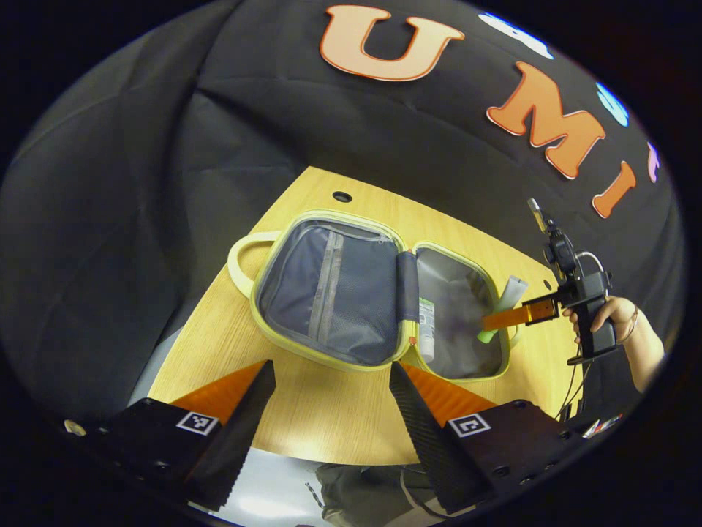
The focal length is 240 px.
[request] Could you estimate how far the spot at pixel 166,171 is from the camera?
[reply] 18.3 in
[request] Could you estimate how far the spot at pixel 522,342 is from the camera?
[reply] 18.1 in
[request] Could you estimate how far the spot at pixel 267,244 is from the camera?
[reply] 16.9 in
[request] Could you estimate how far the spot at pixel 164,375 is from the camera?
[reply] 7.7 in
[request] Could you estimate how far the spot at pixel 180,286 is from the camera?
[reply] 30.8 in
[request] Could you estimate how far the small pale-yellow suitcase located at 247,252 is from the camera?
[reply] 15.8 in
